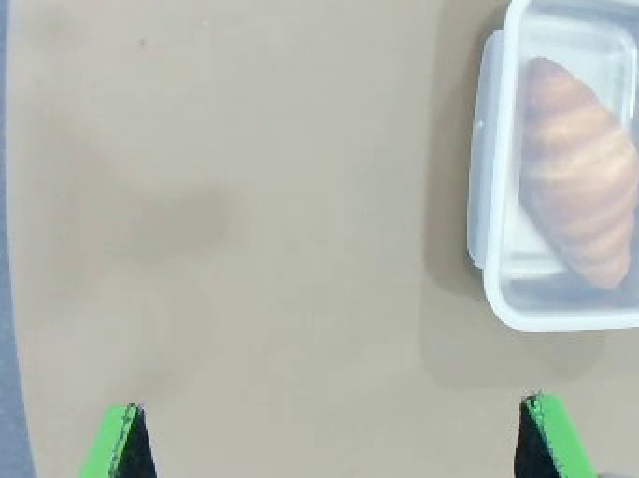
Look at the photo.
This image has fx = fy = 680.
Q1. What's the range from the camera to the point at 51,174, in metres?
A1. 0.361 metres

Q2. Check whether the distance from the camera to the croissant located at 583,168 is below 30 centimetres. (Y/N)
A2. N

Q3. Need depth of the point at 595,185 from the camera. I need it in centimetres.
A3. 40.9 centimetres

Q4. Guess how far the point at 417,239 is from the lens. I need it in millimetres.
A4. 401 millimetres

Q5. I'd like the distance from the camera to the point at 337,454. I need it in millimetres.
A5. 422 millimetres

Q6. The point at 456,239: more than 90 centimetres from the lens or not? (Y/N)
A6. N

